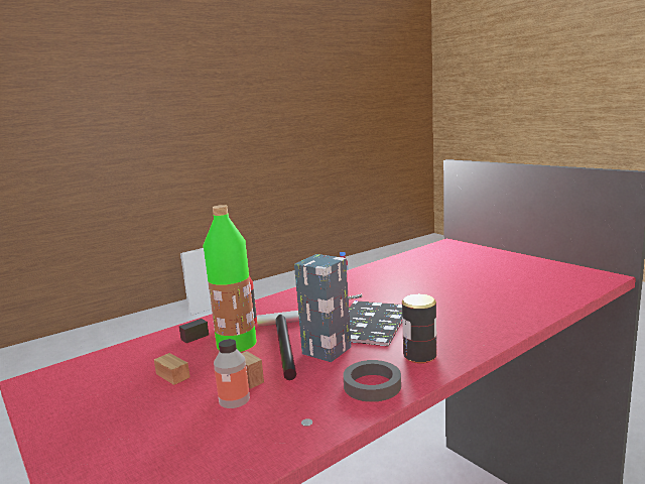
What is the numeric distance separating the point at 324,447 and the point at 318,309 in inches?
11.64

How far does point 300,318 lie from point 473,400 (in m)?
1.143

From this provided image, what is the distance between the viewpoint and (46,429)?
88.8 centimetres

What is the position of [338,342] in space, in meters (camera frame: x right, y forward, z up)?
(0.032, 1.055, -0.204)

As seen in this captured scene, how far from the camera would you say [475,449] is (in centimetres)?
197.4

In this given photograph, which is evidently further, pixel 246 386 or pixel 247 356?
pixel 247 356

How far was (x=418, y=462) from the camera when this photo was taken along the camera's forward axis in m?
2.025

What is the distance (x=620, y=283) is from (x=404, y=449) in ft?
3.758

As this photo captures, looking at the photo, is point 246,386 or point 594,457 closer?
point 246,386

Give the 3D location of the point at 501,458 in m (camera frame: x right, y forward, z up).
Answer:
(0.647, 1.880, -0.782)

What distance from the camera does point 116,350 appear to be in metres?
1.166

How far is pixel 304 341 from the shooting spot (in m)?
1.071

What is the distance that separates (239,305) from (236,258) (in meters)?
0.101

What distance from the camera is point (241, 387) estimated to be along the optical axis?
908 millimetres

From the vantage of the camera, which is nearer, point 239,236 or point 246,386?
point 246,386

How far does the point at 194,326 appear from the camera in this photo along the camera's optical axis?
1.180 meters

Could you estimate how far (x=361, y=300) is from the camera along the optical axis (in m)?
1.348
